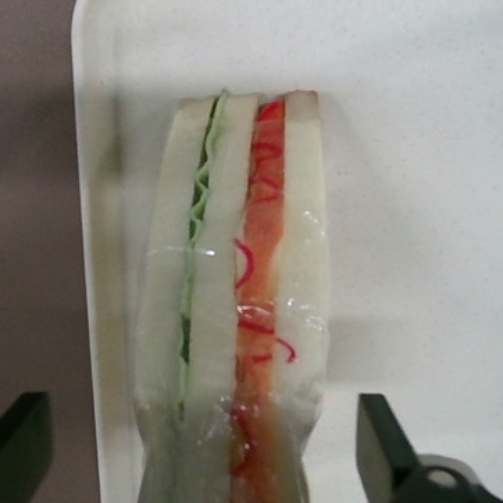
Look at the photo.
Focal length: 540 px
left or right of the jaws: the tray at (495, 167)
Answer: Right.
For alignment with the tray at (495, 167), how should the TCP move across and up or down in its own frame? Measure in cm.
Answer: Right: 10 centimetres and up: 7 centimetres.
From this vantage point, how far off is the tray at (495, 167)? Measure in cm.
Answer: 19 centimetres.
